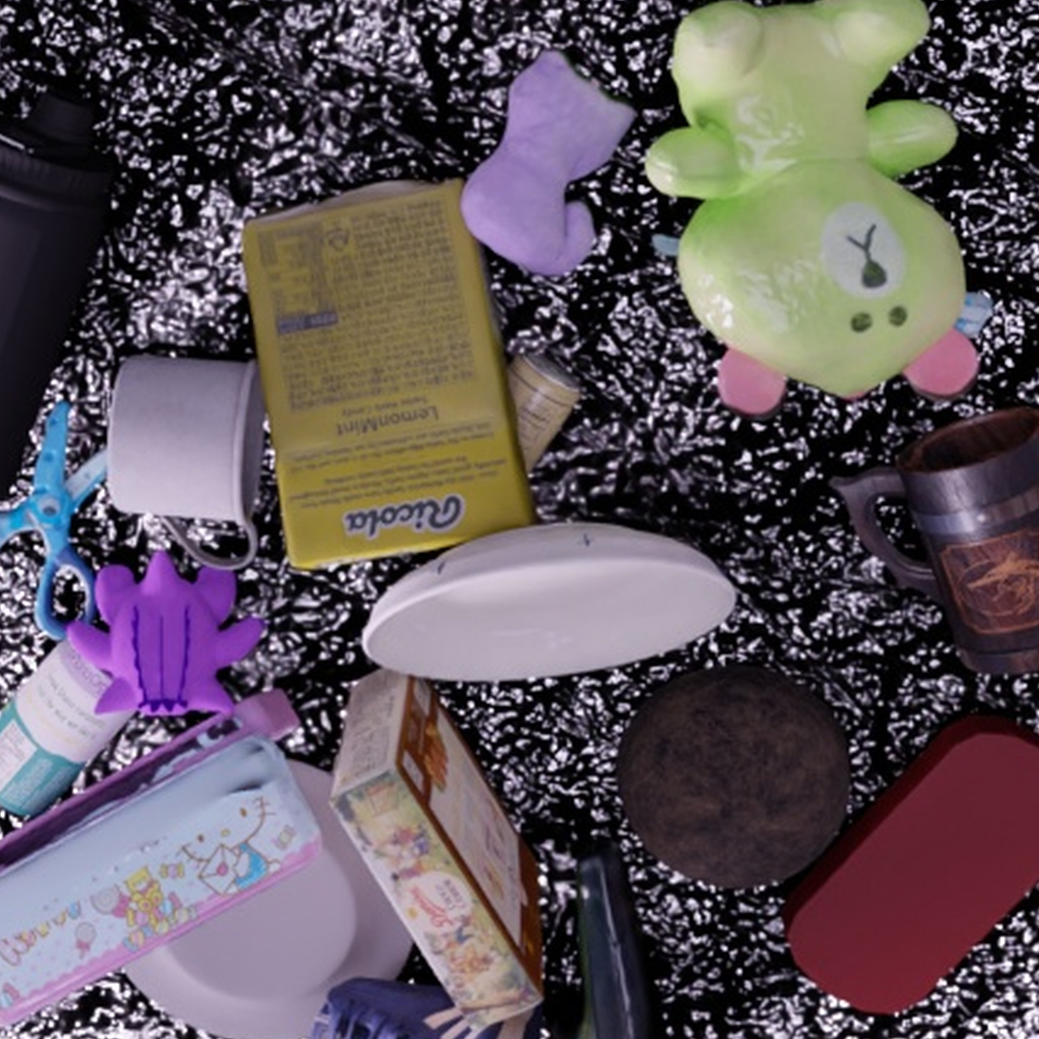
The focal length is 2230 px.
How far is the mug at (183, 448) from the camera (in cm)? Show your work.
Opposite edges: (197, 357), (198, 558)
Physical size across the line of sight ≈ 10.2 cm
Size in pixels = √((198 - 197)² + (558 - 357)²) = 201 px
Distance from the camera = focal length × physical size / size in pixels = 2230 × 10.2 / 201 = 113.2 cm
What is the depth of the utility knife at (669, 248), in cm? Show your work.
Opposite edges: (656, 255), (992, 316)
Physical size across the line of sight ≈ 16.8 cm
Size in pixels = √((992 - 656)² + (316 - 255)²) = 341 px
Distance from the camera = focal length × physical size / size in pixels = 2230 × 16.8 / 341 = 109.9 cm
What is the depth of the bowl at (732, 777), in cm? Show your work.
Opposite edges: (615, 774), (850, 774)
Physical size across the line of sight ≈ 12.2 cm
Size in pixels = 850 - 615 = 235 px
Distance from the camera = focal length × physical size / size in pixels = 2230 × 12.2 / 235 = 115.8 cm
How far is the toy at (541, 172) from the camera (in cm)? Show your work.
Opposite edges: (590, 81), (506, 260)
Physical size across the line of sight ≈ 9.6 cm
Size in pixels = √((590 - 506)² + (260 - 81)²) = 198 px
Distance from the camera = focal length × physical size / size in pixels = 2230 × 9.6 / 198 = 108.1 cm
